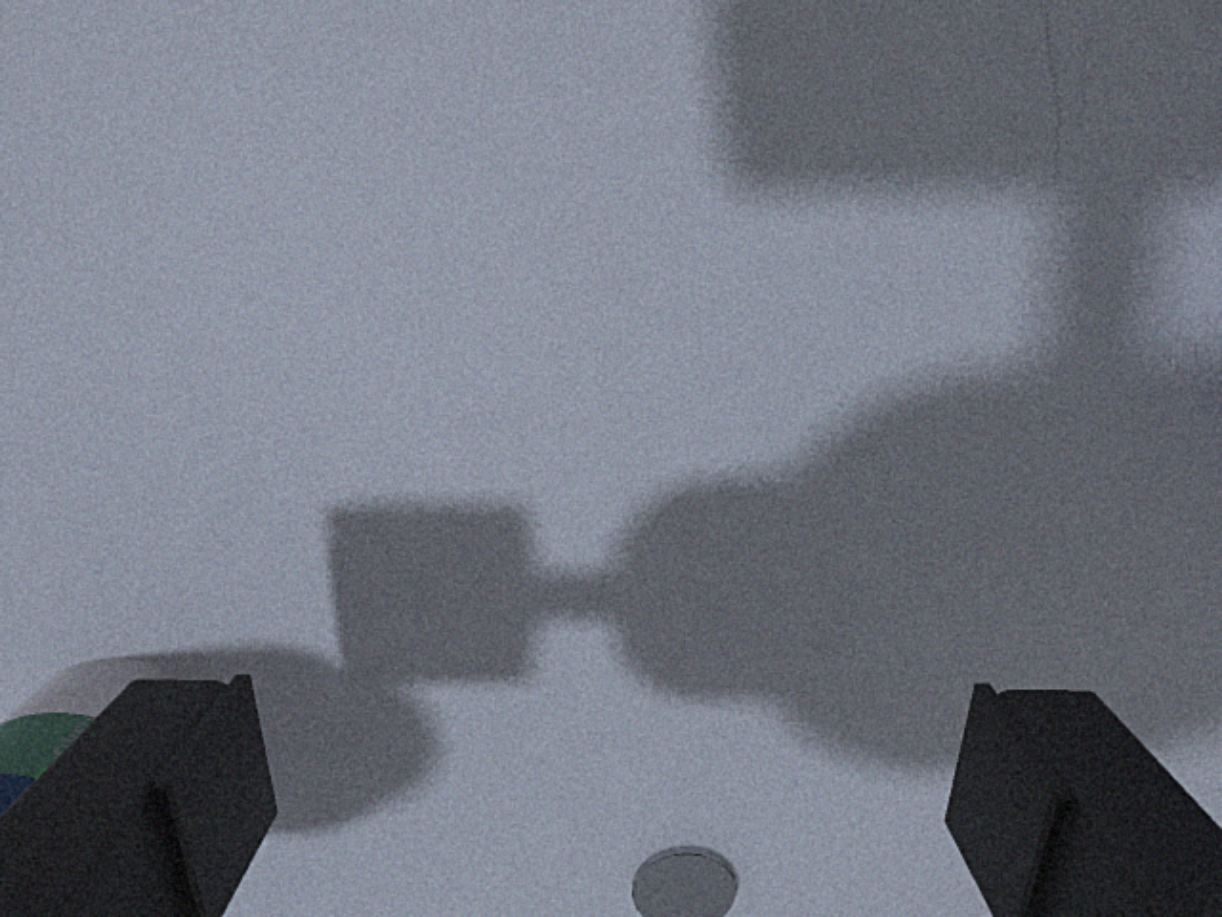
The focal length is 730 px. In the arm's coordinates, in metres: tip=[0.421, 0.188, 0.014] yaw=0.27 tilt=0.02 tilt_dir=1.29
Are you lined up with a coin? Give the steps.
Coin: pixel (684, 885)
Where the gripper would land: (610, 613)
Offset right in the picture ≈ 0.016 m
Offset up in the picture ≈ -0.063 m
Picture right, in the arm's axes = (cos(yaw), sin(yaw)) = (cos(0.27), sin(0.27)) = (0.964, 0.267)
Picture up, in the arm's axes = (-sin(yaw), cos(yaw)) = (-0.267, 0.964)
Move = offset right × picture right + offset up × picture up = 0.016 × (0.964, 0.267) + (-0.063) × (-0.267, 0.964) = (0.032, -0.056) m
Goal = tip + move = (0.421, 0.188) + (0.032, -0.056) = (0.453, 0.132) m
Length of the move = √(0.032² + (-0.056)²) = 0.064 m
Lined up (within 0.02 m)? 0.064 ≥ 0.02, so no
